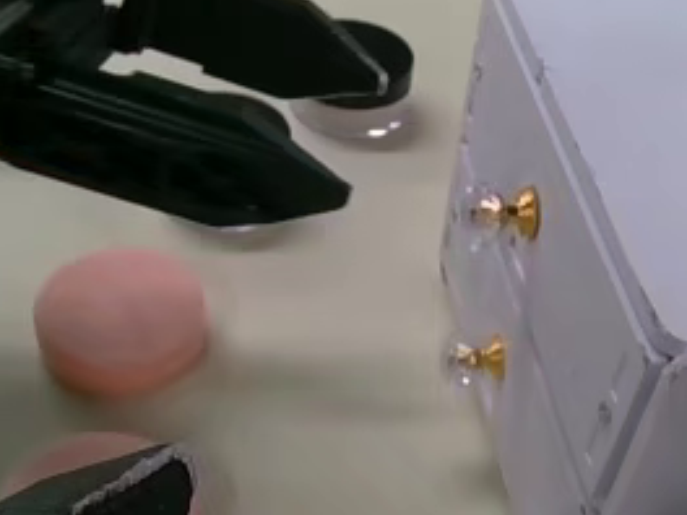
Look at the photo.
**Question:** How far away does the spot at (428, 381) sit from the point where this was shot (millimetres)?
**Answer:** 337

**Question:** distance camera the spot at (534, 485)
Give it in millimetres.
**Answer:** 268

**Question:** Judging by depth only, is the spot at (646, 206) nearer to the viewer than the spot at (147, 331)? Reply YES or NO.
**Answer:** YES

**Question:** What depth does the camera see the spot at (573, 110) at (millimetres)?
**Answer:** 252

**Question:** I'd like the distance from the camera to the spot at (498, 159). Give it in millimetres.
**Answer:** 294

